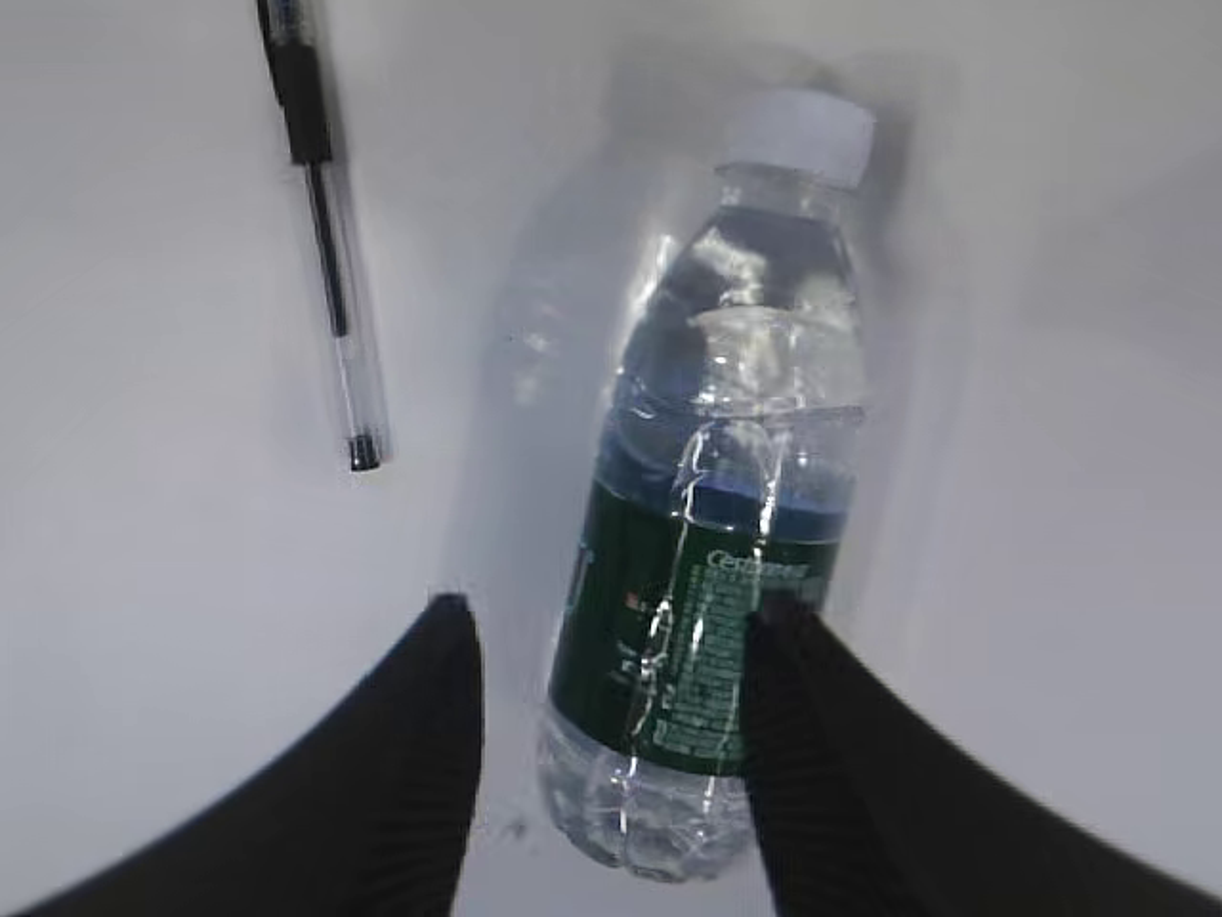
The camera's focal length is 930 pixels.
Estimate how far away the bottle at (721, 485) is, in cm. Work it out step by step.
True size ≈ 17.4 cm
Endpoints: (626, 866), (819, 95)
Apparent size = √((819 - 626)² + (866 - 95)²) = 795 px
Distance from the camera = focal length × true size / apparent size = 930 × 17.4 / 795 = 20.4 cm
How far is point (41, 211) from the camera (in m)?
0.264
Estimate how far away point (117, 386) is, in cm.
26.9
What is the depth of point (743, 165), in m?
0.205
